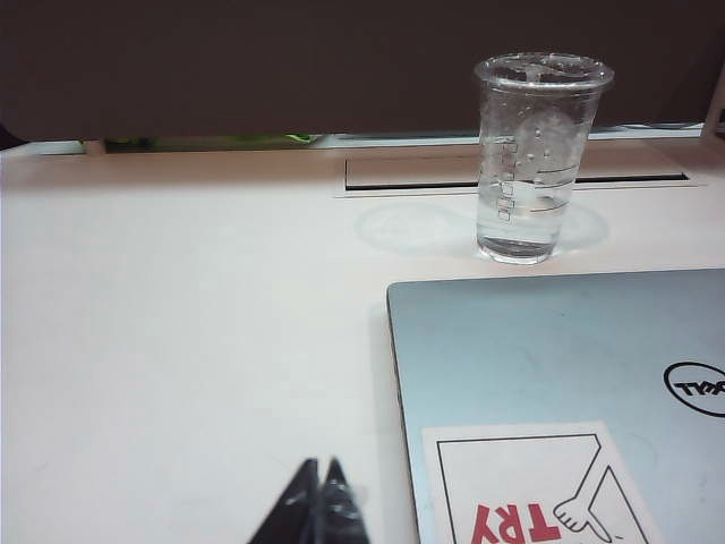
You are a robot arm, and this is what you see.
Which is further into the scene, the spot at pixel 523,405 or the spot at pixel 59,60? Answer in JSON.
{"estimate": "spot at pixel 59,60"}
Estimate the real-world distance between the spot at pixel 352,177 and the spot at pixel 523,405. Use millimetres. Answer in JSON.
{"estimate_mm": 380}
For this image, is the spot at pixel 352,177 less than 1000 mm away from the camera? Answer in JSON.
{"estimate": true}
Give me the depth of the spot at pixel 33,87. Use millimetres. Answer in JSON.
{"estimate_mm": 611}
Need the farther of the spot at pixel 523,382 and the spot at pixel 688,151 from the camera. Answer in JSON.
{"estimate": "spot at pixel 688,151"}
What's the 3D distance the spot at pixel 688,151 to the spot at pixel 33,87 (millimetres)? Answer in JSON.
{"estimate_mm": 796}
What's the depth to the spot at pixel 590,337 (millimetres)? Answer in JSON.
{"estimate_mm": 318}
Can you measure the spot at pixel 59,60 to the spot at pixel 523,382 (millimetres)? Answer in JSON.
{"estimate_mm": 620}
